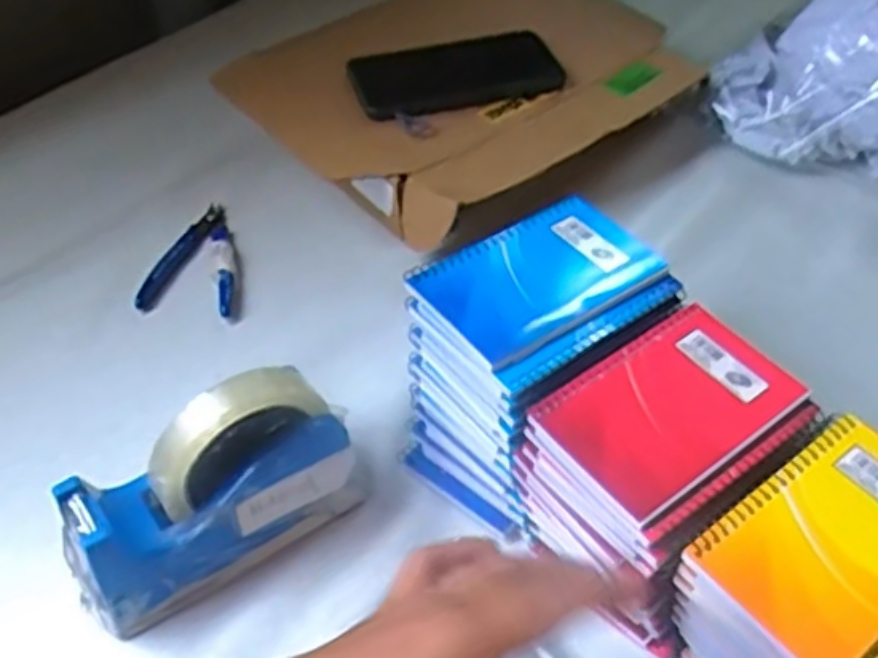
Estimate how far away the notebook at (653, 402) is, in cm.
46.8
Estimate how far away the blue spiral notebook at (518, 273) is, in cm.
51.7
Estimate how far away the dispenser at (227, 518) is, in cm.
48.9
